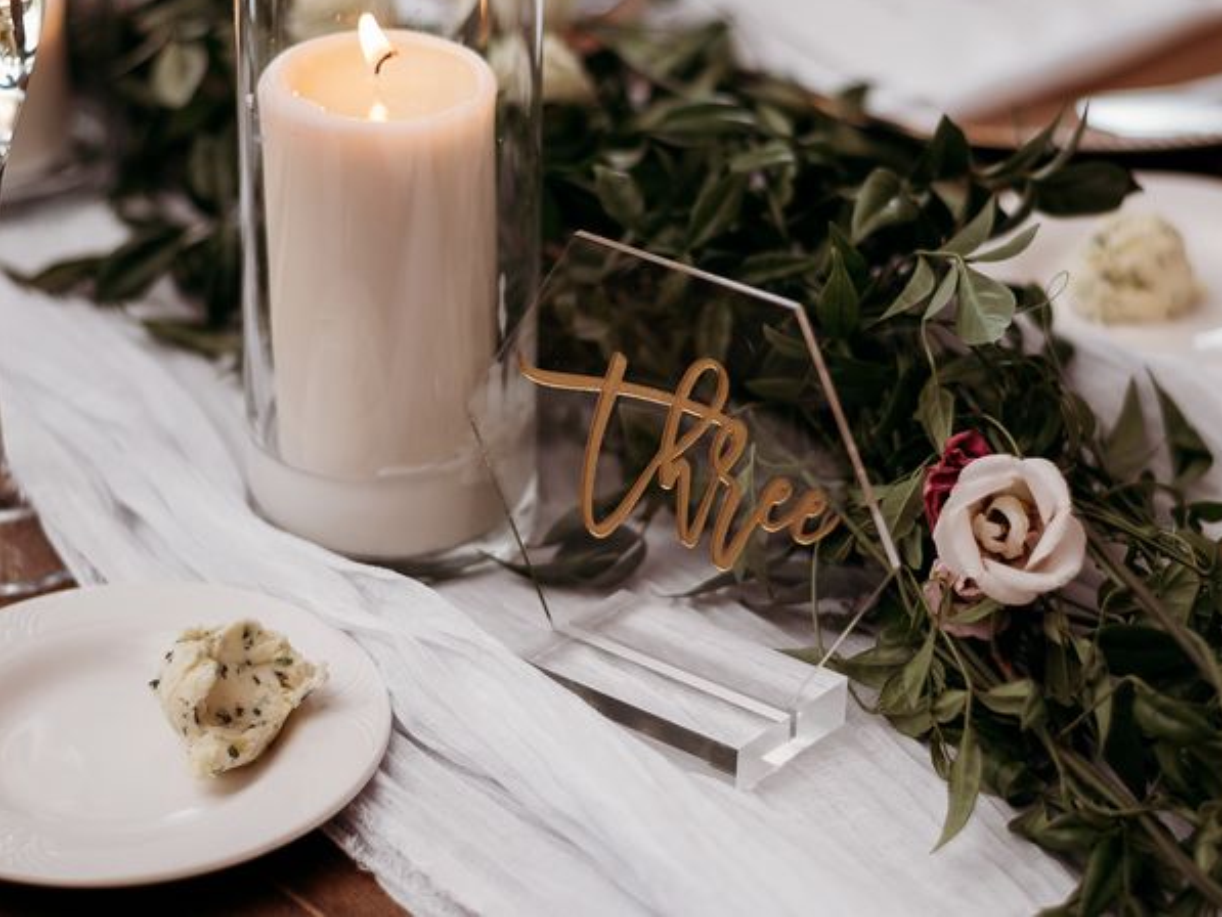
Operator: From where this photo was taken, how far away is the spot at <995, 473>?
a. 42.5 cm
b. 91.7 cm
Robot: b
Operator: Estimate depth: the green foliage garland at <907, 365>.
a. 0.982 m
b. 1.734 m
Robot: a
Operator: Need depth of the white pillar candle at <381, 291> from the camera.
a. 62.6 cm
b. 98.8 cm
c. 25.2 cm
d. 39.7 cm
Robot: b
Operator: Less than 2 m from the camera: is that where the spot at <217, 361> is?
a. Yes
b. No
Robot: a
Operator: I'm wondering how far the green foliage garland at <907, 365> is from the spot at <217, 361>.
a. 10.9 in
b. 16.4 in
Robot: a
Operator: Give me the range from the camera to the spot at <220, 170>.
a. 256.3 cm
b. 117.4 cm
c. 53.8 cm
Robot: b
